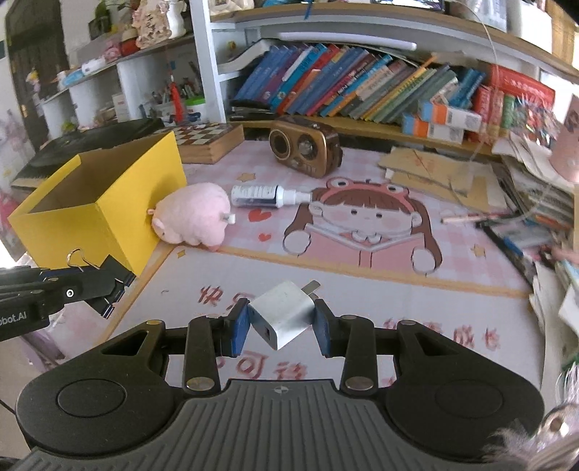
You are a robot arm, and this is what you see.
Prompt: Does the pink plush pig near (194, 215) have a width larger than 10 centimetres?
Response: No.

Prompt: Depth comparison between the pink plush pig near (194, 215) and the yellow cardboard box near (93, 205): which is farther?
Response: The pink plush pig.

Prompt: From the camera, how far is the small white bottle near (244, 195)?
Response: Approx. 38.3 centimetres.

